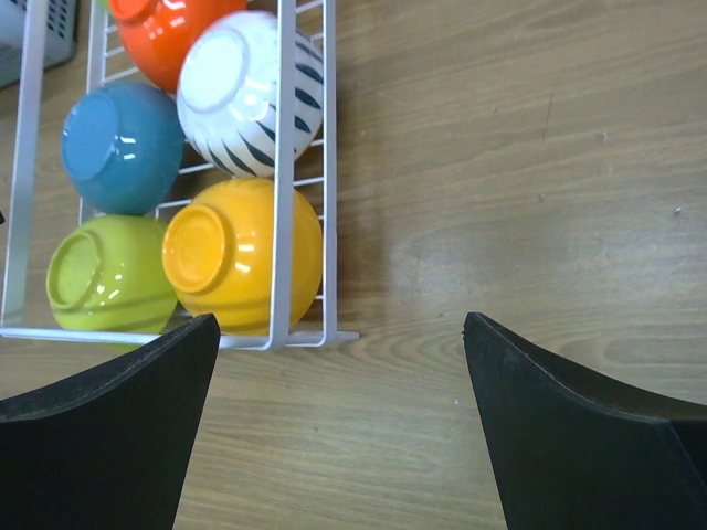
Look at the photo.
Q: moving the gripper right: does that increase its distance from the orange bowl at (158, 30)? Return a boolean.
A: True
Q: If the blue bowl at (122, 135) were slid to the orange bowl at (158, 30), which way would it move in the image, down or up?
A: Up.
Q: which way do i move the gripper sideways to line up with the blue bowl at (122, 135)?
A: Left.
Q: Say the robot moves its gripper 100 millimetres forward in the direction it's pointing. Would the fingertips end up short of where they'd be level with the blue bowl at (122, 135)? Return a boolean.
A: True
